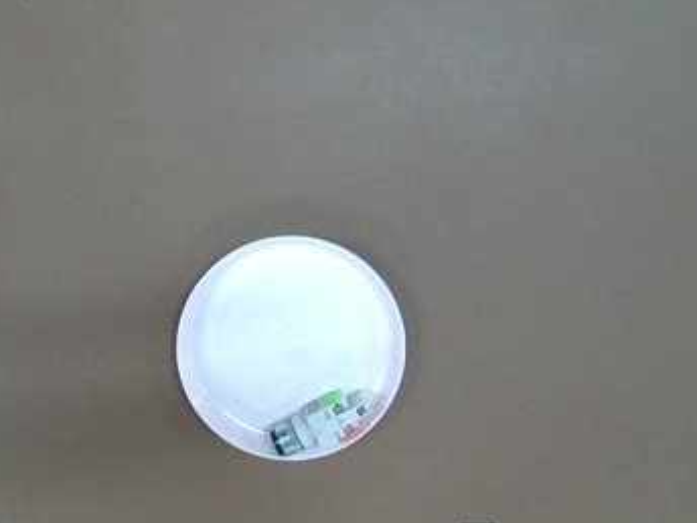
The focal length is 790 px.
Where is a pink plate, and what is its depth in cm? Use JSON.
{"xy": [284, 325], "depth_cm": 64.6}
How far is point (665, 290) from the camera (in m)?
0.644
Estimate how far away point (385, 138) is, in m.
0.631
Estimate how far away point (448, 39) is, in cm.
62.2
